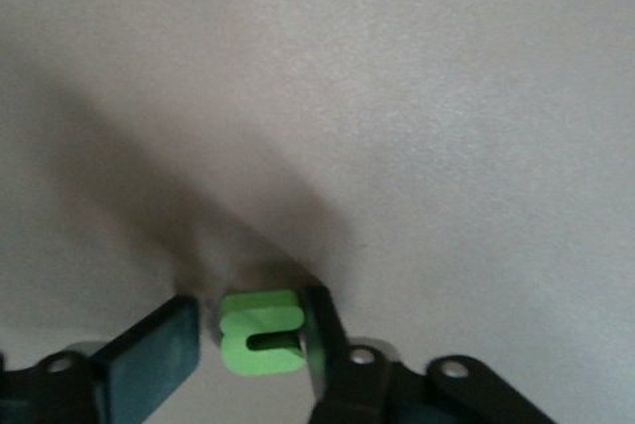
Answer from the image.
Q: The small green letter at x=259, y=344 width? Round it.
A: I'd say 2 centimeters.
